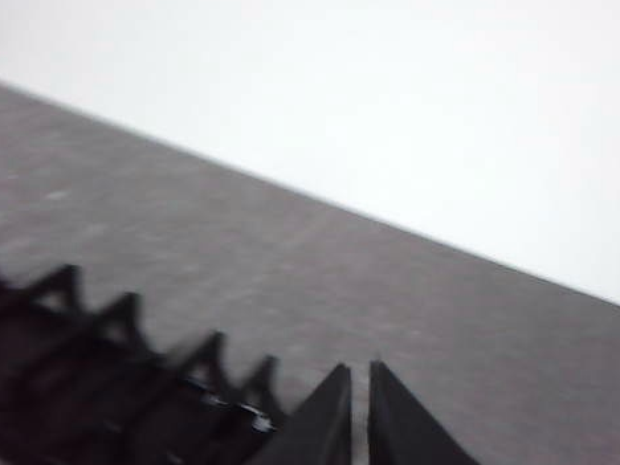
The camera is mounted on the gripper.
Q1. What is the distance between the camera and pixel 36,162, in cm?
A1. 75 centimeters

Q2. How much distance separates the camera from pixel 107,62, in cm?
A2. 85 centimeters

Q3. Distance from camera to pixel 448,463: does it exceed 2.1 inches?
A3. Yes

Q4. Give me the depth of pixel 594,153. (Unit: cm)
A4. 63 centimeters

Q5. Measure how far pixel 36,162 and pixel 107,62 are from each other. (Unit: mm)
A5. 189 millimeters

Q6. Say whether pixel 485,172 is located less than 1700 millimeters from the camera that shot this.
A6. Yes

